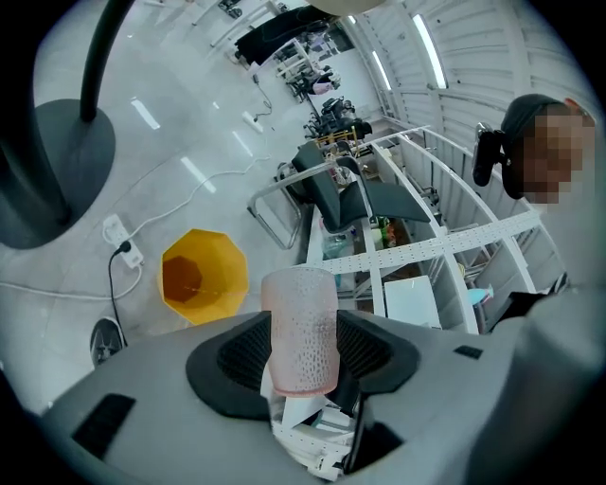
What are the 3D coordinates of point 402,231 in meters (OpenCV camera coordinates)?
(1.092, -0.100, 1.385)

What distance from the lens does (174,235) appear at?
0.437m

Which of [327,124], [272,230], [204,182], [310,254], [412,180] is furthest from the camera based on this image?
[327,124]

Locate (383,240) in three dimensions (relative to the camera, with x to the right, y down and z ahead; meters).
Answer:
(0.721, -0.005, 1.182)

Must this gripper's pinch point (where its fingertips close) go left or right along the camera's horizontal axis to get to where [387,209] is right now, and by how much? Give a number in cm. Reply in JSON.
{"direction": "right", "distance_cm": 45.1}

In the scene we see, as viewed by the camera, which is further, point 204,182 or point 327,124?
point 327,124

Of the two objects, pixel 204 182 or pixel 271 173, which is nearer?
pixel 204 182

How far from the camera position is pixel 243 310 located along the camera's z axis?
0.644 m

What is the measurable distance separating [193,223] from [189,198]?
0.113m

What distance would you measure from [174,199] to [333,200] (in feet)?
2.701

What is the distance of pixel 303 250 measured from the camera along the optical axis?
1289 mm

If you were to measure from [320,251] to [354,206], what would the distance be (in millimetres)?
468

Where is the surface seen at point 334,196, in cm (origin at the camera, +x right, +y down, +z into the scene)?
(20.8, -29.6, 91.9)

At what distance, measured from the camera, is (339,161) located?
1.728 ft

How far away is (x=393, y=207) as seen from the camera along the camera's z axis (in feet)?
2.359

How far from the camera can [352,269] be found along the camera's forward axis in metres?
0.811

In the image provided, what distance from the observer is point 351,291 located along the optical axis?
49.79 inches

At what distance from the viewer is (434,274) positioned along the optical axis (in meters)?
0.794

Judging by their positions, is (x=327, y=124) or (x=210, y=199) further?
(x=327, y=124)

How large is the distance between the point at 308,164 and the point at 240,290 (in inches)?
22.75

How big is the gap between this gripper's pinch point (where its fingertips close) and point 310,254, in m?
0.969

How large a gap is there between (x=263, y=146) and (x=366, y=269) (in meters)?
1.264

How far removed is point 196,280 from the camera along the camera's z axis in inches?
18.55

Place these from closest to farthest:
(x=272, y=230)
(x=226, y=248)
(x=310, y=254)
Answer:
1. (x=226, y=248)
2. (x=272, y=230)
3. (x=310, y=254)

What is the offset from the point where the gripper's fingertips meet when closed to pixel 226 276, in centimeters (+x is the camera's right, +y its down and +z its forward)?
(-25.4, 6.0, 30.8)

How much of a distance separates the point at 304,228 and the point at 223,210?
0.832 metres

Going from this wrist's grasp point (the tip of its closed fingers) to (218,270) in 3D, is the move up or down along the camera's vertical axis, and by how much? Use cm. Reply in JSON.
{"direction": "down", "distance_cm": 4.8}
